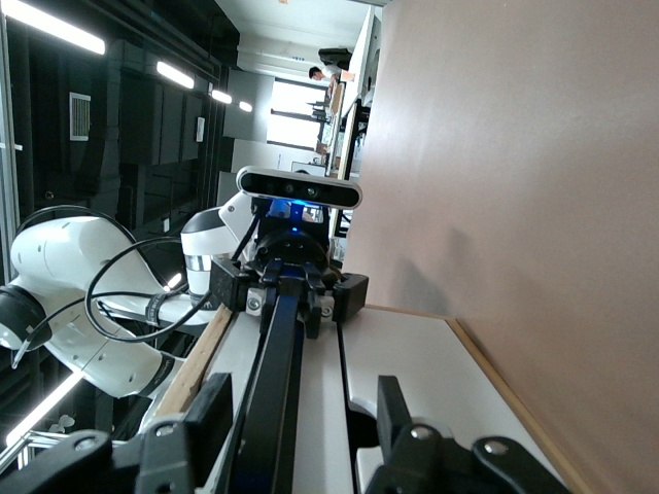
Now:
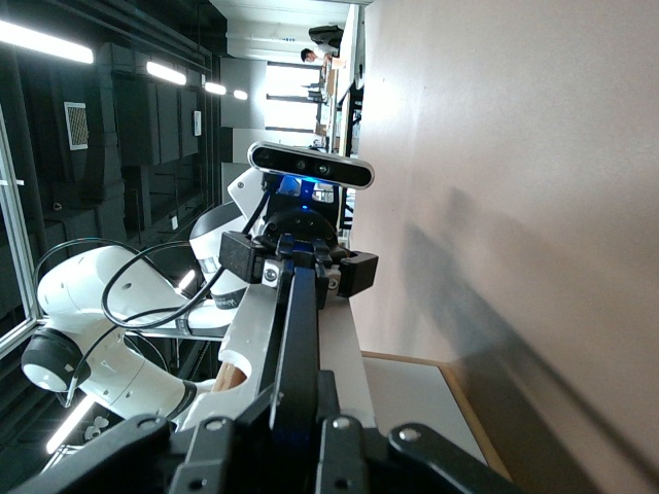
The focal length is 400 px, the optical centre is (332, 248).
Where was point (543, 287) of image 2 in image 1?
[572, 187]
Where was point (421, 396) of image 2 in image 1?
[426, 333]
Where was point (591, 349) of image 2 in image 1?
[630, 222]
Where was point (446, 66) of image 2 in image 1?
[469, 26]
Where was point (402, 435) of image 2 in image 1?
on the gripper
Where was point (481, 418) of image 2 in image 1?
[489, 352]
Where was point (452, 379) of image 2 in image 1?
[457, 325]
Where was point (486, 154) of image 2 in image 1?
[510, 88]
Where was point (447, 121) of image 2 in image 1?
[466, 78]
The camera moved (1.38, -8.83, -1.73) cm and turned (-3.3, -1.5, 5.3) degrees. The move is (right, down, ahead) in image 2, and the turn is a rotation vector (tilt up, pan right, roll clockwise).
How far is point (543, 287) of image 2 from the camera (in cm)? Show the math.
Match in image 1: (572, 187)
Lens distortion: small
Corrected for the turn = (572, 187) rotated by (3.3, 1.5, -5.3) degrees = (582, 139)
Parallax in y = 139 − 287 = -148 px
Pixels from centre = 139 − 248 = -109 px
Depth = (focal length × move down − pixels from centre × move ahead) / parallax = (400 × (-8.83) − (-109) × (-1.73)) / (-148) = (-3532 − 188.57) / (-148) = -3720.57 / (-148) = 25.1 cm
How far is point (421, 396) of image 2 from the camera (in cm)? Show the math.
Match in image 1: (426, 333)
Lens distortion: small
Corrected for the turn = (426, 333) rotated by (3.3, 1.5, -5.3) degrees = (443, 300)
Parallax in y = 300 − 396 = -96 px
Pixels from centre = 300 − 248 = 52 px
Depth = (focal length × move down − pixels from centre × move ahead) / parallax = (400 × (-8.83) − 52 × (-1.73)) / (-96) = (-3532 − (-89.96)) / (-96) = -3442.04 / (-96) = 35.9 cm
